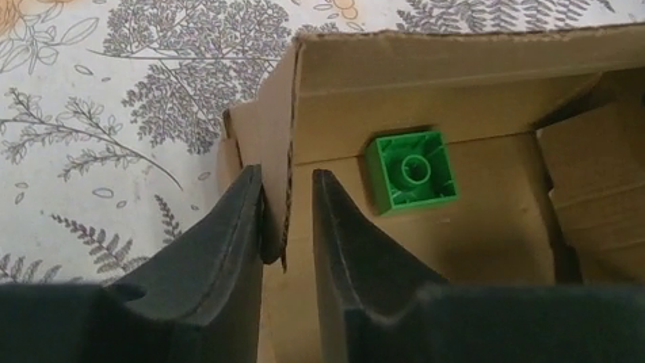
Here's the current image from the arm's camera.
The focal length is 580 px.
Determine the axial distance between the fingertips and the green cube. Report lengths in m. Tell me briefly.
Roughly 0.067 meters.
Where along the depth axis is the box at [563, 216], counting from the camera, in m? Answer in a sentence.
Its depth is about 0.274 meters.
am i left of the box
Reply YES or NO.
YES
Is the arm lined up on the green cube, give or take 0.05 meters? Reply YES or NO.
NO
